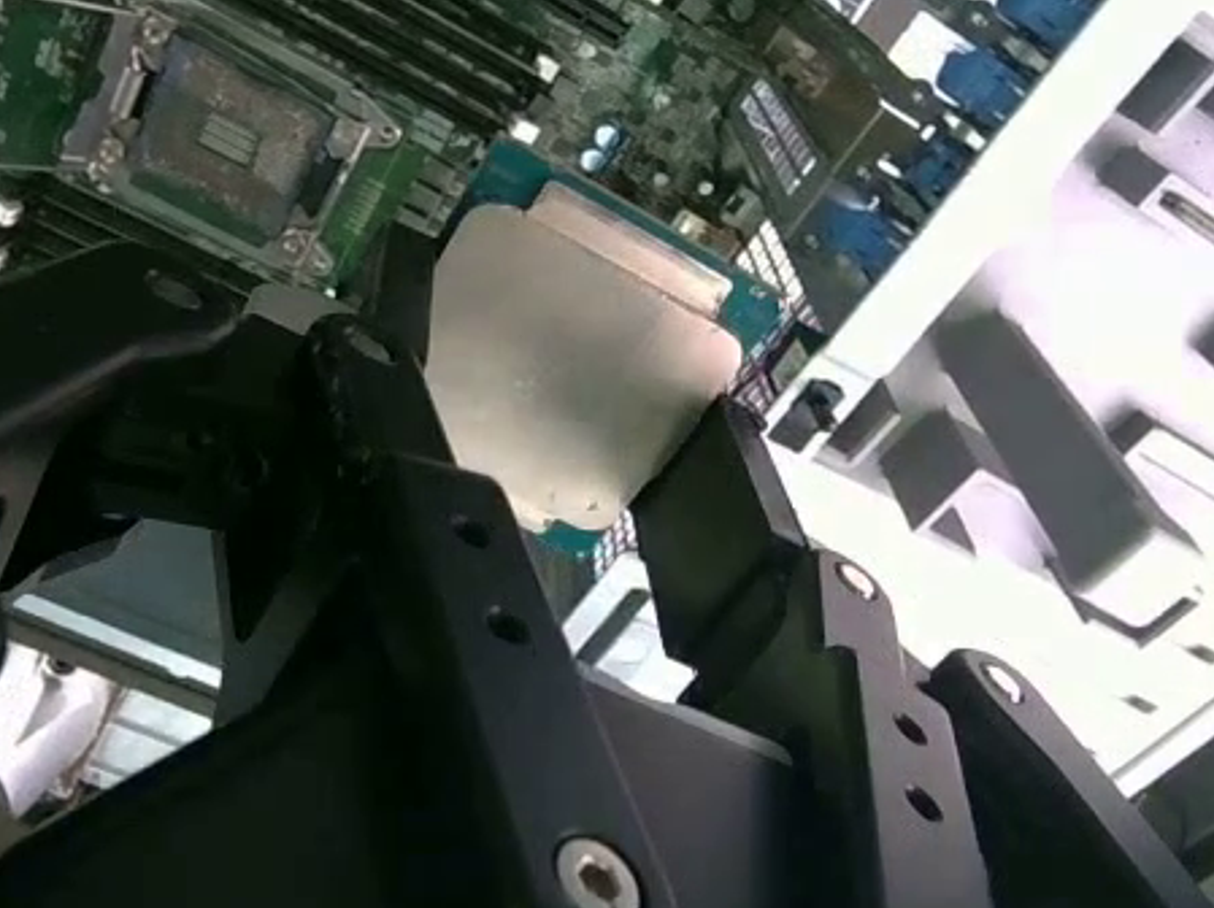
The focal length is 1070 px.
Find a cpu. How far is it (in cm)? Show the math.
Location: (577, 352)
Edge pixels: (434, 280), (687, 431)
Size in pixels = √((687 − 434)² + (431 − 280)²) = 295 px
Actual size ≈ 4.1 cm
Distance from the camera = focal length × actual size ÷ size in pixels = 1070 × 4.1 ÷ 295 = 14.9 cm
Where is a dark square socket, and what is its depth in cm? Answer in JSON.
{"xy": [225, 128], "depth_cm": 36.8}
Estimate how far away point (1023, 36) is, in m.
0.234
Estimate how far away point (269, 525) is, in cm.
10.4
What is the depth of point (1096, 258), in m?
0.396
